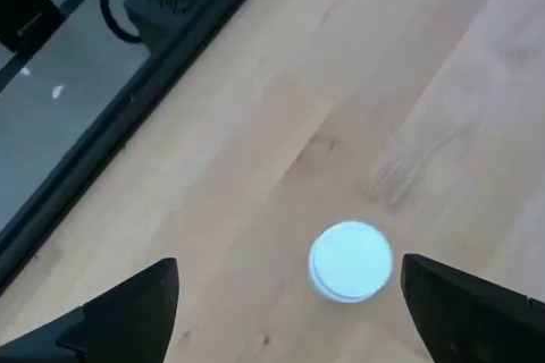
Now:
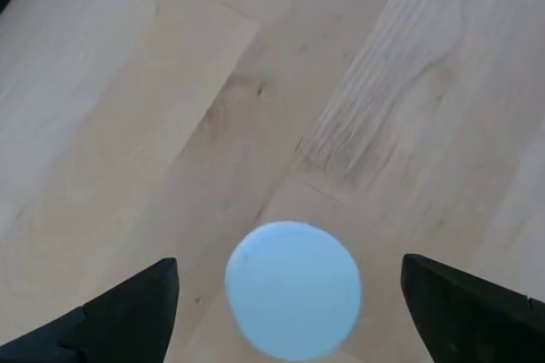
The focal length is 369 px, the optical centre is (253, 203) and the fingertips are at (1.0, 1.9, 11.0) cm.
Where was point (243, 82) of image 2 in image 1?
[320, 140]
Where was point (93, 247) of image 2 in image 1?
[214, 241]
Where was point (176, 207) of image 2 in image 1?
[272, 217]
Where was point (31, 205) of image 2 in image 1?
[175, 214]
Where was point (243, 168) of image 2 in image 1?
[319, 196]
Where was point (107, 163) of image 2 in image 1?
[226, 189]
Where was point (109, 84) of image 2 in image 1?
[229, 139]
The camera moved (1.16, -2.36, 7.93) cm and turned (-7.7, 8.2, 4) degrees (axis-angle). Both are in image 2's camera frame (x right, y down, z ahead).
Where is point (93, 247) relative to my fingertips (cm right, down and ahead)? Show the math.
In image 1: (214, 241)
Lens distortion: small
Corrected for the turn = (214, 241) rotated by (7.7, -8.2, -4) degrees = (161, 196)
Shift in x = 161 - 93 = 68 px
Pixels from centre = 161 - 253 = -92 px
Depth = (focal length * move right - pixels from centre * move ahead) / shift = (369 * 1.16 - (-92) * 7.93) / 68 = (428.04 - (-729.56)) / 68 = 1157.6 / 68 = 17.0 cm
Right of the camera = (x - centre x) * depth / focal length = (93 - 253) * 17.0 / 369 = -7.4 cm
Down from the camera = (y - centre y) * depth / focal length = (247 - 203) * 17.0 / 369 = 2.0 cm
From the fingertips = (right, down, depth) - fingertips = (-7.4, 2.0, 17.0) - (1.0, 1.9, 11.0) = (-8.4, 0.1, 6.0) cm
Would closing now pinch that exact spot? no
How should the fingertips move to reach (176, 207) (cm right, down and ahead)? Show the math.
In image 1: (272, 217)
Lens distortion: small
Corrected for the turn = (272, 217) rotated by (7.7, -8.2, -4) degrees = (218, 168)
Shift in x = 218 - 176 = 42 px
Pixels from centre = 218 - 253 = -35 px
Depth = (focal length * move right - pixels from centre * move ahead) / shift = (369 * 1.16 - (-35) * 7.93) / 42 = (428.04 - (-277.55)) / 42 = 705.59 / 42 = 16.8 cm
Right of the camera = (x - centre x) * depth / focal length = (176 - 253) * 16.8 / 369 = -3.5 cm
Down from the camera = (y - centre y) * depth / focal length = (207 - 203) * 16.8 / 369 = 0.2 cm
From the fingertips = (right, down, depth) - fingertips = (-3.5, 0.2, 16.8) - (1.0, 1.9, 11.0) = (-4.5, -1.7, 5.8) cm
Would closing now pinch that exact spot? no
